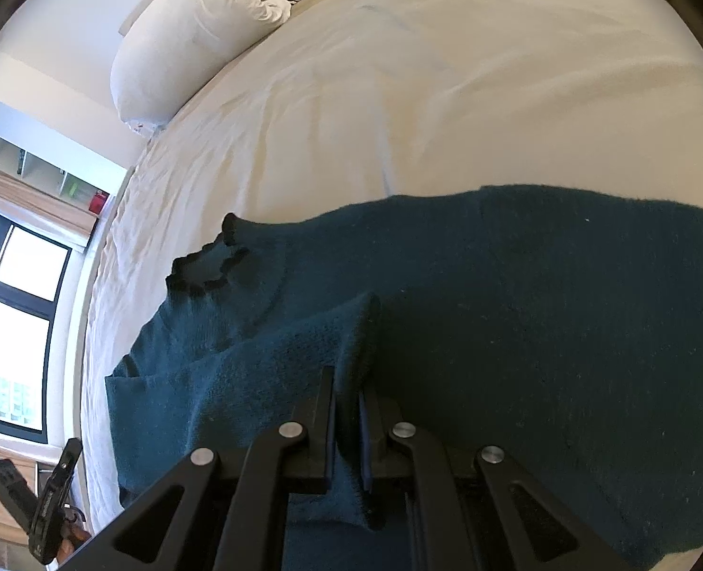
Query: Depth-wise, the point at (272, 187) or the point at (305, 378): which comes first?
A. the point at (305, 378)
B. the point at (272, 187)
Result: A. the point at (305, 378)
Query: In the actual world, the point at (139, 136) is how far from the point at (439, 348)?
A. 209 cm
B. 365 cm
Result: A. 209 cm
Query: If you measured straight from the point at (257, 312) to the point at (263, 357) with a ruler, what would you get?
A. 2 cm
B. 1 cm
C. 4 cm
D. 8 cm
Result: C. 4 cm
Query: is the camera less than 30 cm away from the point at (257, 312)
A. No
B. Yes
Result: B. Yes
Query: In this picture, how far from the camera is the point at (263, 357)?
A. 29 cm
B. 14 cm
C. 7 cm
Result: B. 14 cm
Query: Could you estimate how far the point at (439, 348) is from the camera?
A. 7 cm
B. 18 cm
C. 11 cm
D. 4 cm
Result: C. 11 cm
Query: What's the camera depth reading for the point at (551, 323)?
A. 9 cm
B. 20 cm
Result: A. 9 cm
